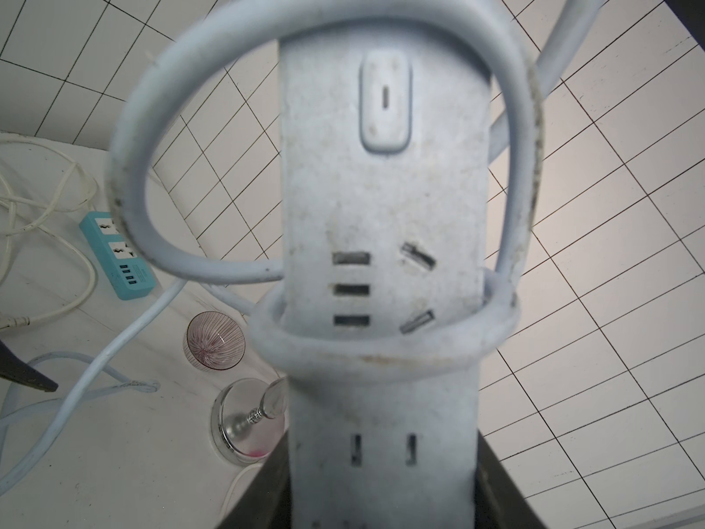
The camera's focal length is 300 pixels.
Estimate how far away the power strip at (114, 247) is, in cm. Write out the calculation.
Physical size ≈ 16.5 cm
Endpoints: (94, 211), (141, 296)
Size in the image = √((141 − 94)² + (296 − 211)²) = 97 px
Distance from the camera = focal length × physical size ÷ size in the image = 300 × 16.5 ÷ 97 = 51.0 cm
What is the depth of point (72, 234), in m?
0.504
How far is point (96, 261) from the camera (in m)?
0.512
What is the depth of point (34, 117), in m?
0.556
